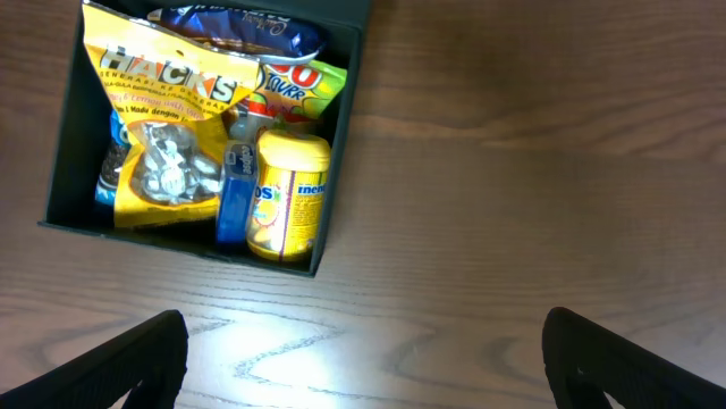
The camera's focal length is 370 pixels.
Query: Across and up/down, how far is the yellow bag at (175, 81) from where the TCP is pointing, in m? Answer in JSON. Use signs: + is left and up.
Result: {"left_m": 0.134, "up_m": 0.041}
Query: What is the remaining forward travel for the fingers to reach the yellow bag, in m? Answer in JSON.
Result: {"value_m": 0.203}
